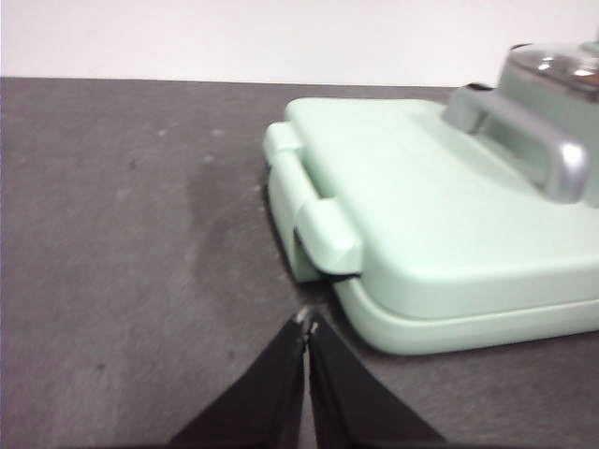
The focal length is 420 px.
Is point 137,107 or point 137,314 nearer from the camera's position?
point 137,314

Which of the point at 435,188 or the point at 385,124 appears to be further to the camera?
the point at 385,124

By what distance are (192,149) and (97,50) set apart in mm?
261

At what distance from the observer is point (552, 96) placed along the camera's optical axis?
32.5 cm

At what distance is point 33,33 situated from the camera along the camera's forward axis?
1.858ft

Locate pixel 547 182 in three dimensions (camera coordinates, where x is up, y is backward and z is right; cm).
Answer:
(2.7, -27.3, 15.4)

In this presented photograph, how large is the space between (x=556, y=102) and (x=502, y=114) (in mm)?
52

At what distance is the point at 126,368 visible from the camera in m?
0.245

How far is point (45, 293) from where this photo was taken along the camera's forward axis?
283 millimetres

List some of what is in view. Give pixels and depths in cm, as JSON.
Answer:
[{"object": "dark table", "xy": [140, 234], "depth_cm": 34.4}]

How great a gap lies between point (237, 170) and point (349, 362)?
37.6cm

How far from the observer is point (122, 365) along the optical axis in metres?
0.246

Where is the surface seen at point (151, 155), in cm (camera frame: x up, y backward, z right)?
(7.4, -45.3, -16.5)

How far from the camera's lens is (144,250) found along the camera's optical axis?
0.328 meters

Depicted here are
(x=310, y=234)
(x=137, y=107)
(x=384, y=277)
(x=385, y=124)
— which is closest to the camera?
(x=384, y=277)

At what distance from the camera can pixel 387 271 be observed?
0.714 ft

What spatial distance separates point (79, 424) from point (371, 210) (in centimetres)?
19.1

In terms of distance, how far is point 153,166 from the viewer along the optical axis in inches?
17.11
